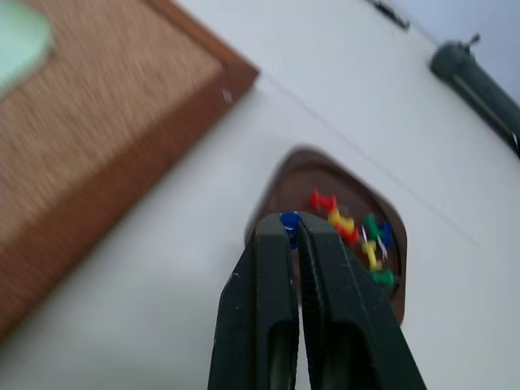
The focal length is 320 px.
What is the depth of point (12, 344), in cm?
9.2
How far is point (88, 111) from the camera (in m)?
0.13
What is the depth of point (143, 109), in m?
0.14
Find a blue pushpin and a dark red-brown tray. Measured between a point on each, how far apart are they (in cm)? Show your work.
Blue pushpin: at (385, 227), depth ~ 18.9 cm
Dark red-brown tray: at (305, 171), depth ~ 17.8 cm
Difference in the image plane ~ 5.9 cm
Depth difference = 18.9 - 17.8 = 1.1 cm
Total distance = sqrt(difference in the image plane**2 + depth difference**2) = sqrt(5.9**2 + 1.1**2) = 6.0 cm
